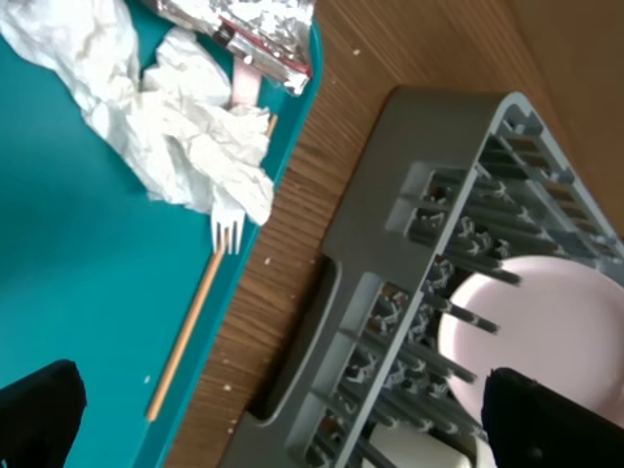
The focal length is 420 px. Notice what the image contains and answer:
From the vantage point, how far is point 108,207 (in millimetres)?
249

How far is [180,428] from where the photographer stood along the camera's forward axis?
1.076 feet

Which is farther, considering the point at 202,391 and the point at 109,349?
the point at 202,391

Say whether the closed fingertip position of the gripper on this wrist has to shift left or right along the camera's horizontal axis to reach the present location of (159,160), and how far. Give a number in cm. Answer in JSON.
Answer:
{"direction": "left", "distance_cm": 7.6}

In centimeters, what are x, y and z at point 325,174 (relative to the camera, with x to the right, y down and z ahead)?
(1.1, -5.0, 35.7)

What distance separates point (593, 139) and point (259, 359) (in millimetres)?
549

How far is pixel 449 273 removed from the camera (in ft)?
1.560

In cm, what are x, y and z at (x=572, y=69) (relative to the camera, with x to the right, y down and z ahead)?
(29.9, -18.9, 50.3)

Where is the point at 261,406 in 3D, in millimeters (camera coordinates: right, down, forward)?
(-44, 151, 368)

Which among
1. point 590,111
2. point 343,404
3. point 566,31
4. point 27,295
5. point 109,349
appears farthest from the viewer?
point 590,111

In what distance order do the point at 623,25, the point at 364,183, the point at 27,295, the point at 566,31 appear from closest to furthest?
1. the point at 27,295
2. the point at 364,183
3. the point at 623,25
4. the point at 566,31

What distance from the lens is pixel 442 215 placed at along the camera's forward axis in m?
0.312

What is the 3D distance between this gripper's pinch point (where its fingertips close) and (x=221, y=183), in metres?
0.169

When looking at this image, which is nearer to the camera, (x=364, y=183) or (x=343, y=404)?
(x=343, y=404)

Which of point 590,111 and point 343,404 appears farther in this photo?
point 590,111

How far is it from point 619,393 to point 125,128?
17.90 inches

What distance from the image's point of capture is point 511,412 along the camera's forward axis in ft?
0.288

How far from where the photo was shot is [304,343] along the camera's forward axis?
1.159 ft

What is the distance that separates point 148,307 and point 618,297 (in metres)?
0.411

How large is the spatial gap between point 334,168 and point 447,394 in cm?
33.2

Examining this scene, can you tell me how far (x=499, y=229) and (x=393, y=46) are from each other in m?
0.240

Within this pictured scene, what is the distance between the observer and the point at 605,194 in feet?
2.337

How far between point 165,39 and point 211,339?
0.663 feet

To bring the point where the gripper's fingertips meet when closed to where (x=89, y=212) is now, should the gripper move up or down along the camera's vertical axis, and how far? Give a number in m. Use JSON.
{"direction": "up", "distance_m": 0.047}

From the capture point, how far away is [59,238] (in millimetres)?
236

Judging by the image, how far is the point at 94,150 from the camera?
23.6cm

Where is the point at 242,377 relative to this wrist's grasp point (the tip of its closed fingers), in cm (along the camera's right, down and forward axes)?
(-5.2, 8.8, 26.1)
